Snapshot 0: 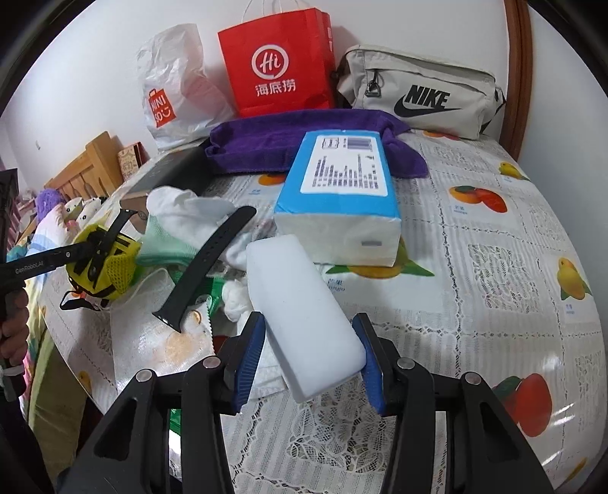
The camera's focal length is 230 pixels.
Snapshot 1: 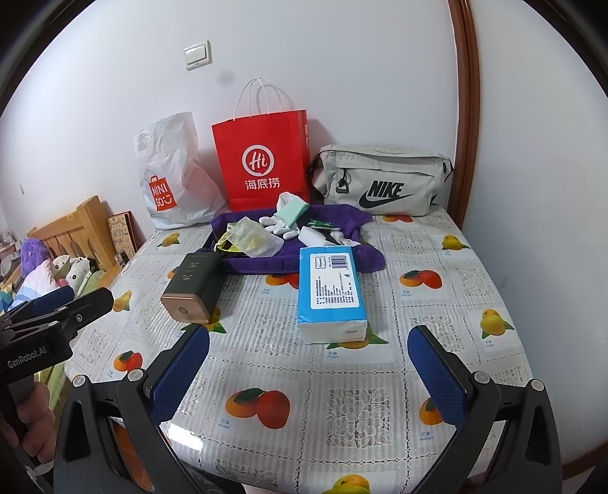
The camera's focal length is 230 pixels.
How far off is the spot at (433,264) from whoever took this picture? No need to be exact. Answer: Roughly 427 mm.
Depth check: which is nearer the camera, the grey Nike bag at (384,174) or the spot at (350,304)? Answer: That's the spot at (350,304).
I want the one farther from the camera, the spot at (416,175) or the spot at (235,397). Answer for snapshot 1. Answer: I'd go with the spot at (416,175).
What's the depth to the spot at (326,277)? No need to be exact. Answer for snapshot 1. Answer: The depth is 342 mm.
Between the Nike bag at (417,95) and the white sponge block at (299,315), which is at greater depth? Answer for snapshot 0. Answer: Probably the Nike bag.
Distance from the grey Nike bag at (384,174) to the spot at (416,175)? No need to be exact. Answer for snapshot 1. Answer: That's roughly 89 mm.
